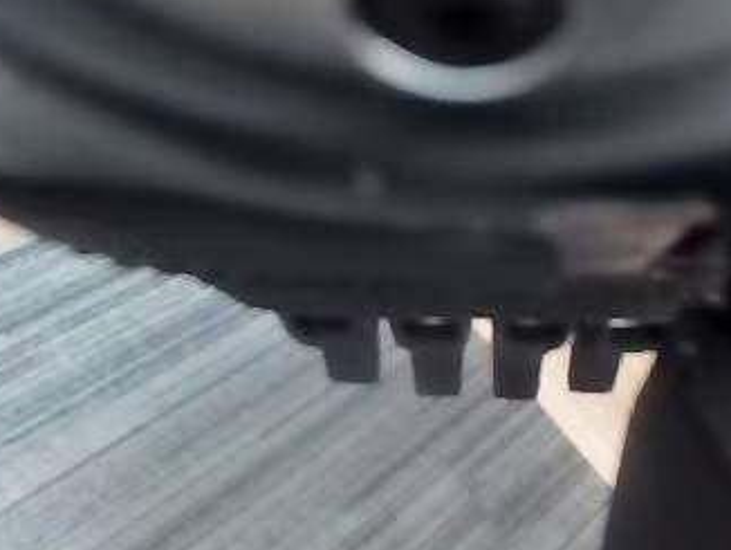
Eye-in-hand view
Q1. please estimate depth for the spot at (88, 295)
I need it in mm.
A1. 649mm.

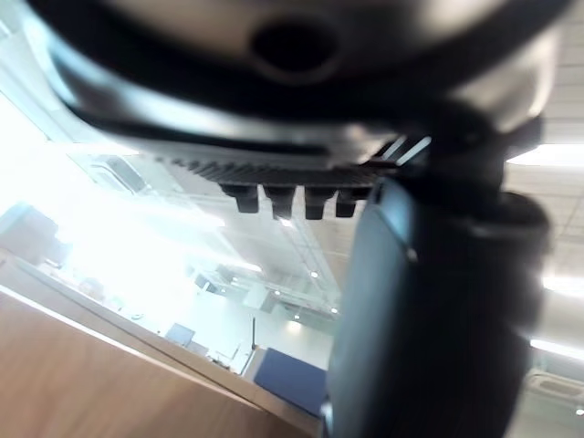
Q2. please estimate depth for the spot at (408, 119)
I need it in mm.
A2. 45mm.

